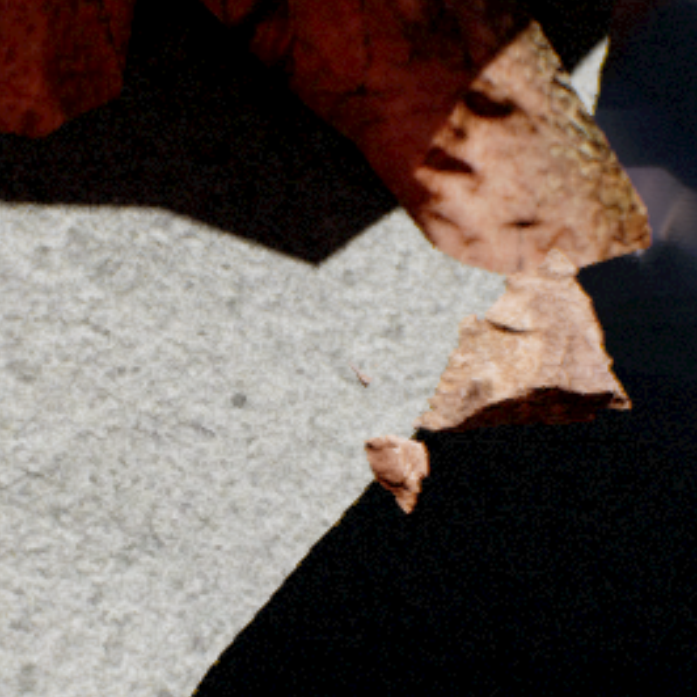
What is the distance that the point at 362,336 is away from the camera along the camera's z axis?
10.3 metres

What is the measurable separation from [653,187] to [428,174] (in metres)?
4.18

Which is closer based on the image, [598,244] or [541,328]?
[541,328]

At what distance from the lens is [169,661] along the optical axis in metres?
7.37

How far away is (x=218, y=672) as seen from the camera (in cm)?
752

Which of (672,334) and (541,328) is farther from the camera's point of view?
(672,334)

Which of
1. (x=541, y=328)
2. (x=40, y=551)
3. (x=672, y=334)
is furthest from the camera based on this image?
(x=672, y=334)

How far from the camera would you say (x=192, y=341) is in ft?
29.7

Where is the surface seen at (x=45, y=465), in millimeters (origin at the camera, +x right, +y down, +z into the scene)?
(-2915, 1115, 7607)

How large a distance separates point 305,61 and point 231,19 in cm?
105

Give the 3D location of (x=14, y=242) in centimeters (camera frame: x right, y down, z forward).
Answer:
(-346, -107, 842)

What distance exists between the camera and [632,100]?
1551 centimetres

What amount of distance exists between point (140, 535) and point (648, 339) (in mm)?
7304

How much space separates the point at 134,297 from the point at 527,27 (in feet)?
23.6

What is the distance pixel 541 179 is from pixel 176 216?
5317mm

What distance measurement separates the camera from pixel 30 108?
9016 millimetres

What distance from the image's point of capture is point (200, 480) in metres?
8.42

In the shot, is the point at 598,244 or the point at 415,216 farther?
the point at 598,244

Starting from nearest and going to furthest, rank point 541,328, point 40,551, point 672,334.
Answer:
point 40,551, point 541,328, point 672,334

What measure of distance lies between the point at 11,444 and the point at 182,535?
74.7 inches

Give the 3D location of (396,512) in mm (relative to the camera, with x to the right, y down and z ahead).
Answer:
(475, 1829, 9229)

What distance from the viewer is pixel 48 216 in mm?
8748

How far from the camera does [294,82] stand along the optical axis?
11.4 meters
